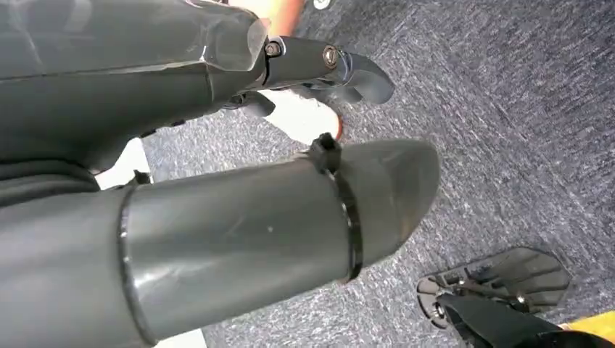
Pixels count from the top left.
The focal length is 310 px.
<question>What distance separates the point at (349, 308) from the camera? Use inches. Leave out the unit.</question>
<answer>29.6</answer>
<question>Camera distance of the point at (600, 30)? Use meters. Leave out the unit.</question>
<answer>0.448</answer>
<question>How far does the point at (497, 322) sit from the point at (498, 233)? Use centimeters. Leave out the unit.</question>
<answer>30.1</answer>
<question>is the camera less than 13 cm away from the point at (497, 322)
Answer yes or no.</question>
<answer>No.</answer>
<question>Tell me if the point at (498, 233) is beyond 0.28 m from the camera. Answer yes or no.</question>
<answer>Yes.</answer>
